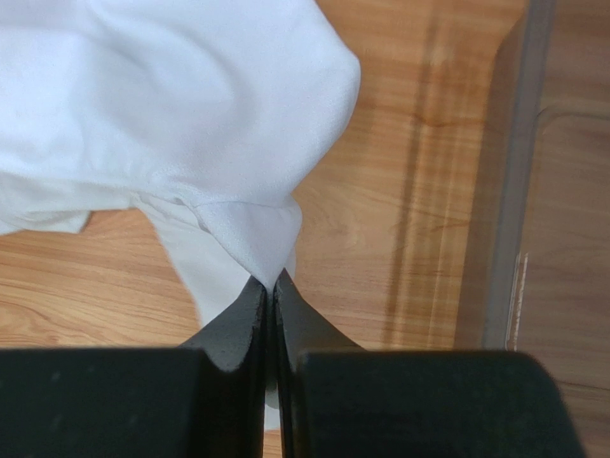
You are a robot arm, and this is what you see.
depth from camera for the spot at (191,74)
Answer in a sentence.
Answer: The spot at (191,74) sits 8.9 inches from the camera.
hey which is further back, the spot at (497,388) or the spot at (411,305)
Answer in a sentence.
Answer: Of the spot at (497,388) and the spot at (411,305), the camera is farther from the spot at (411,305).
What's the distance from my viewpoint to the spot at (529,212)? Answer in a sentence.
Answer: As far as I can tell, the spot at (529,212) is 10.9 inches from the camera.
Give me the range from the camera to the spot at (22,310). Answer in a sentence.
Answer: The picture puts the spot at (22,310) at a depth of 9.7 inches.
